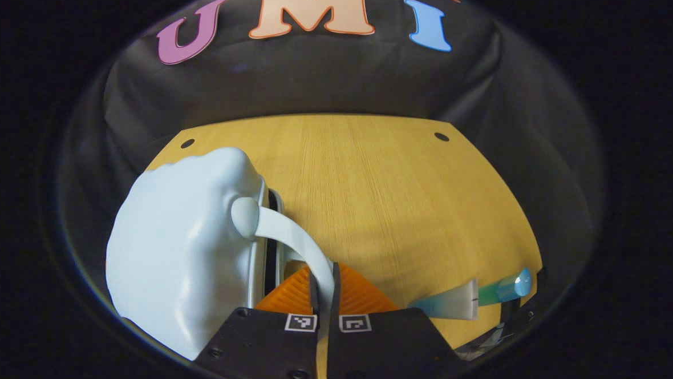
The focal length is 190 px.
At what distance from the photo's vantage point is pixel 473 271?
0.214m

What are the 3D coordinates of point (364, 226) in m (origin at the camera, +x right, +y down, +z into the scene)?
(0.043, 0.065, 0.278)

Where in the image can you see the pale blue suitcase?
(184,256)

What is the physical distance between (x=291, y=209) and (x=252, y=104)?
446mm

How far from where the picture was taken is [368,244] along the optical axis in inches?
10.11

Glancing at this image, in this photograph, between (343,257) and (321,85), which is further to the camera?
(321,85)

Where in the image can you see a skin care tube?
(470, 302)

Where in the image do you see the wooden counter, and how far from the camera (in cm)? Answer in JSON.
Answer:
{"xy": [386, 199], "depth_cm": 31.7}

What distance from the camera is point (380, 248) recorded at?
252mm

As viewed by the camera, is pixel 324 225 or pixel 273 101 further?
pixel 273 101

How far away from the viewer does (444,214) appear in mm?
296

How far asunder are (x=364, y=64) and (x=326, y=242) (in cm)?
54.5

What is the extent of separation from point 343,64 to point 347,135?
0.844ft

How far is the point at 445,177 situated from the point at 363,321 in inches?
15.68

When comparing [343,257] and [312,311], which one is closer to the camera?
[312,311]

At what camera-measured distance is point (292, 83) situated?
45.0cm

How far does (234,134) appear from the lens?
0.452 metres

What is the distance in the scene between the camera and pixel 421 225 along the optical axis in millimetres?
280

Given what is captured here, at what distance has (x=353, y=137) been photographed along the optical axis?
0.452 m

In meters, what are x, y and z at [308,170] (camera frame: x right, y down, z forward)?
(-0.055, -0.044, 0.360)
